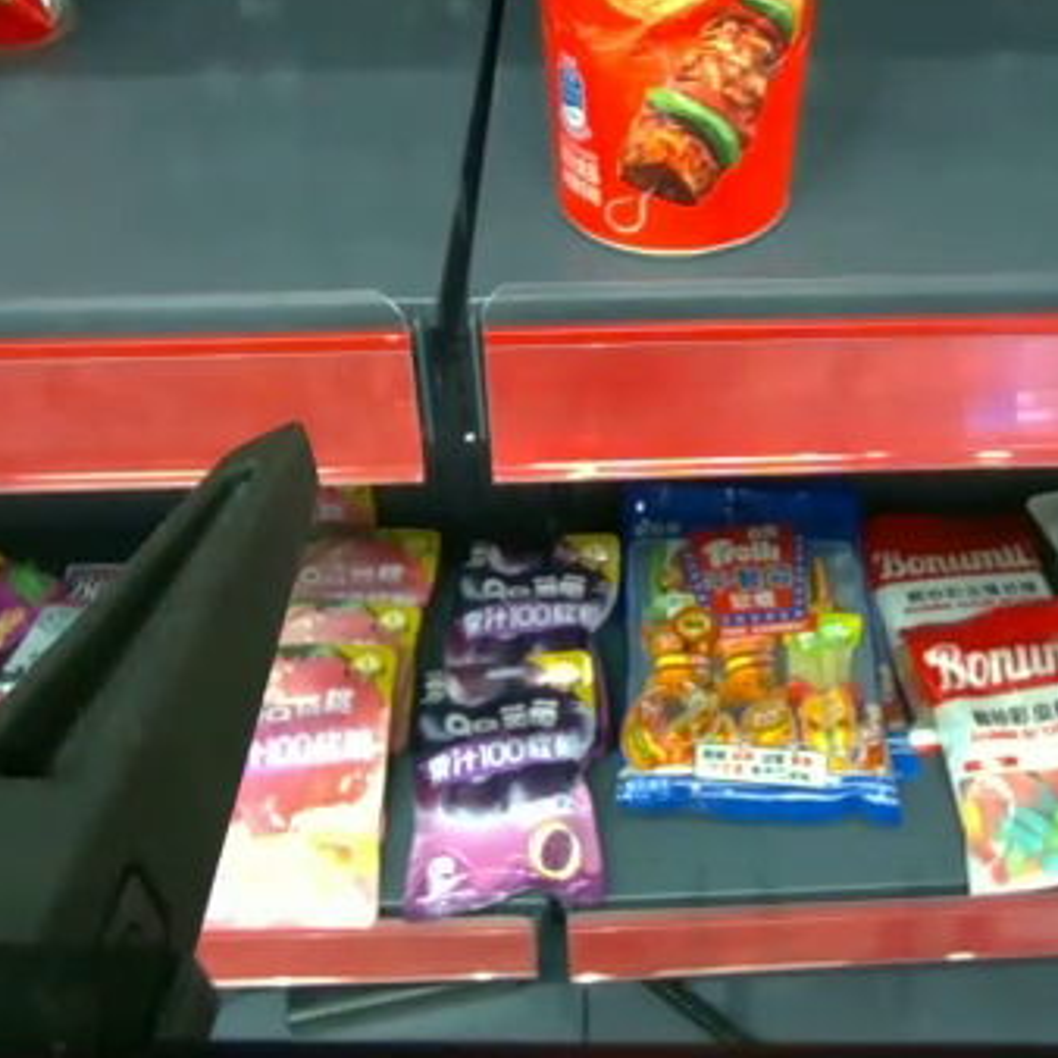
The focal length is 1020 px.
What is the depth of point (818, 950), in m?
0.509
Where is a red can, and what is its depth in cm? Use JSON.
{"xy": [680, 7], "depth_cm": 19.8}
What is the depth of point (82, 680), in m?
0.085
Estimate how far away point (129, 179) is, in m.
0.263
